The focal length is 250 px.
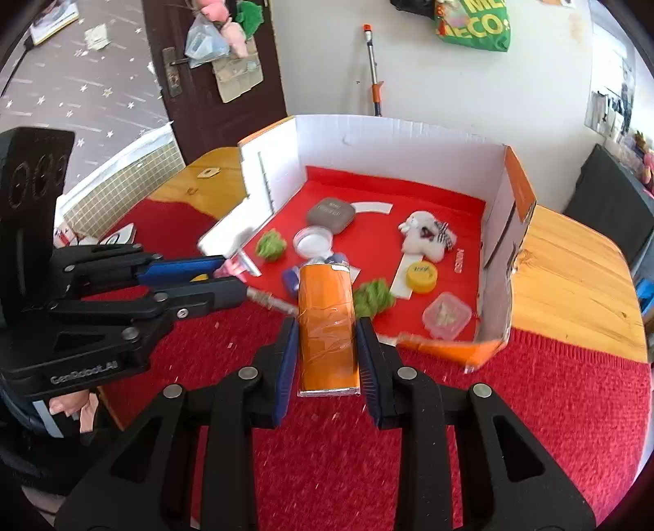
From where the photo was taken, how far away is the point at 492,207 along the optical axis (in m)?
0.246

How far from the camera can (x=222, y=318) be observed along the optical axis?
8.96 inches

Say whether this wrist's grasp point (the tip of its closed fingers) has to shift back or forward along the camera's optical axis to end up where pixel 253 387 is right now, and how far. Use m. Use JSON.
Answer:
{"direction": "back", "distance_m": 0.057}

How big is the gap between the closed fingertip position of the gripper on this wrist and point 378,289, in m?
0.079

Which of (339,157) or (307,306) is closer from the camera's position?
(307,306)

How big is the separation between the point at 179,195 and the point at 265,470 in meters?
0.458

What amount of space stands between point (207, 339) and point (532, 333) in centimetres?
31.1

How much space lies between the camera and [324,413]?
0.165 m

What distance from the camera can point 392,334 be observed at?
0.196 meters

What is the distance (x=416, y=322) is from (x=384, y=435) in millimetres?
96

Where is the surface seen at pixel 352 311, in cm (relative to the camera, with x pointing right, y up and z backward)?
(1.4, -2.0, -11.9)

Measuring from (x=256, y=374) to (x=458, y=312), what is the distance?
16.8cm

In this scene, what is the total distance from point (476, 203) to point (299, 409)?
11.29 inches

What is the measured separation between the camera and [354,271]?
241 mm

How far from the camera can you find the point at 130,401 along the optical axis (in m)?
0.175

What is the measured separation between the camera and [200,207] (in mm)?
362

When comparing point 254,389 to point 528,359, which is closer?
point 254,389

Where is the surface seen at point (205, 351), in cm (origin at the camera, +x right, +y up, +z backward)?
(-10.9, -7.7, -20.7)

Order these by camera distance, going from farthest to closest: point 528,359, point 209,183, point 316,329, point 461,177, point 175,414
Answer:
point 209,183 > point 461,177 > point 528,359 > point 316,329 > point 175,414

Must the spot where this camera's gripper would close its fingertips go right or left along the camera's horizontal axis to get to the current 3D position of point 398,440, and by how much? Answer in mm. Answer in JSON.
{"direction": "right", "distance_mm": 53}

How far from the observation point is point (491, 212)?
245 millimetres

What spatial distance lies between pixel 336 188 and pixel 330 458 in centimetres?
30.9

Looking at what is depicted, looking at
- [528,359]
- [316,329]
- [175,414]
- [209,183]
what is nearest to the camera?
[175,414]

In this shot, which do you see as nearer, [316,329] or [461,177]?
[316,329]

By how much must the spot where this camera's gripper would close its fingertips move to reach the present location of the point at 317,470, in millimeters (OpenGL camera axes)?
(-5, -108, -8)

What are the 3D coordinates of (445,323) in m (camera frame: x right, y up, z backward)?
(0.099, -0.044, -0.183)

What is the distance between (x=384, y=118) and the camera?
241 millimetres
